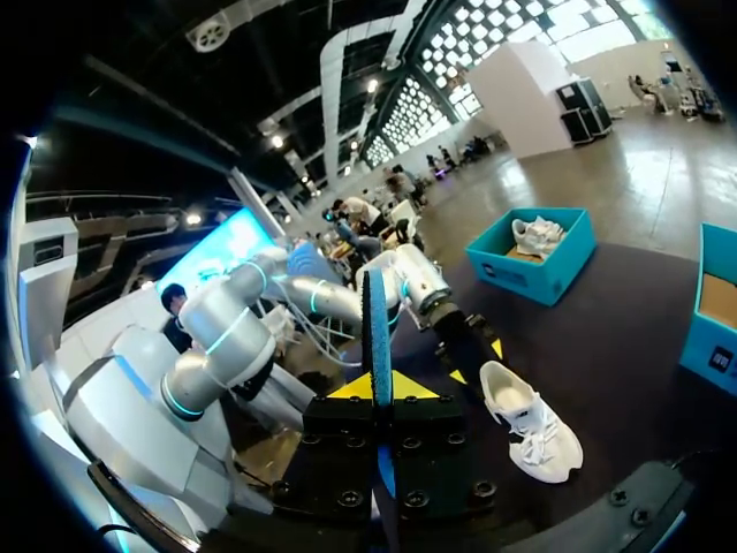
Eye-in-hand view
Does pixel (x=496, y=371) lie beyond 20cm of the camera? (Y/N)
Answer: Y.
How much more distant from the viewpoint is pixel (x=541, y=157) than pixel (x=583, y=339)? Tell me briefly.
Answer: Pixel (x=541, y=157) sits 367.3cm further back.
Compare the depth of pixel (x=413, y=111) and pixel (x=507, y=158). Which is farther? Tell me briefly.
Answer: Pixel (x=413, y=111).
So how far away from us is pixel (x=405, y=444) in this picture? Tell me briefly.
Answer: It's 6.8cm away.
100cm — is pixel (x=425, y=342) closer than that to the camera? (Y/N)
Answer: Y.
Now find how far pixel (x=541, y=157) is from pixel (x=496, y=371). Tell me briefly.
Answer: It's about 579.4cm.
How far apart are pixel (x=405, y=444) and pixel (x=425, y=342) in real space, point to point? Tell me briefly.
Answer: About 75.5cm, straight-line.
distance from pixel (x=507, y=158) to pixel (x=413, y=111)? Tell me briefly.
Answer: Estimated: 356.7cm.
